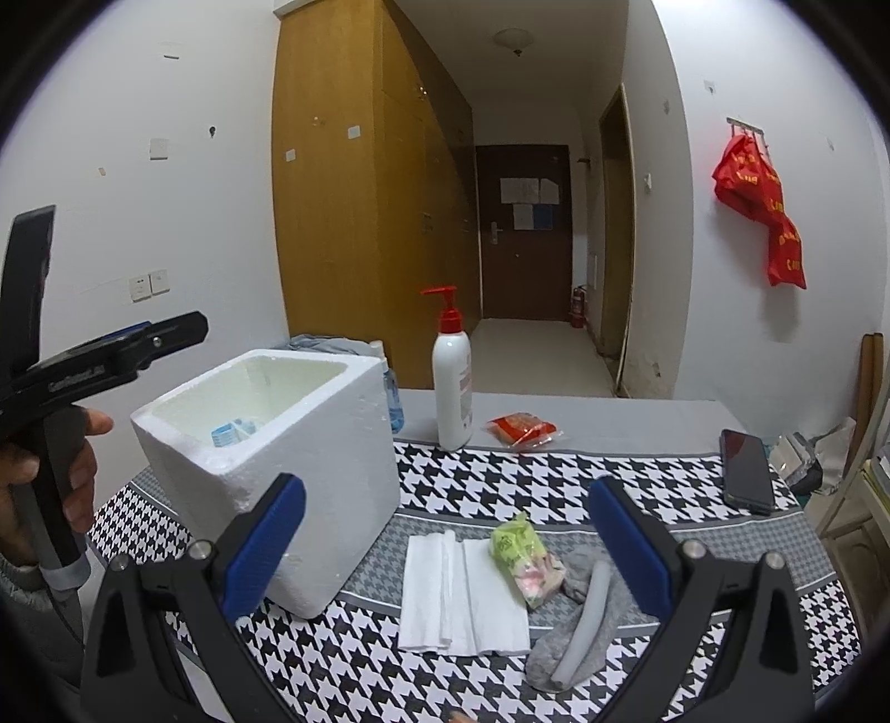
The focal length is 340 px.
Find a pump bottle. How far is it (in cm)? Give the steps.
Location: (452, 383)
Edge pixels: (432, 370), (471, 365)
Span in the image = √((471 - 432)² + (370 - 365)²) = 39 px
True span ≈ 4.7 cm
Depth = focal length · true span / span in the image = 340 · 4.7 / 39 = 41.0 cm
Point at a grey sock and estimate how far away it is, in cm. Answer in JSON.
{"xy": [612, 606], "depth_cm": 18.3}
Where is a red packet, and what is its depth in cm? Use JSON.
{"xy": [520, 428], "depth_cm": 42.3}
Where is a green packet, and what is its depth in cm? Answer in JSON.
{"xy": [520, 547], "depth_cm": 24.1}
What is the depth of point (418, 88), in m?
1.518
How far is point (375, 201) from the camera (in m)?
1.289
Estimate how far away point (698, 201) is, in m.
0.864
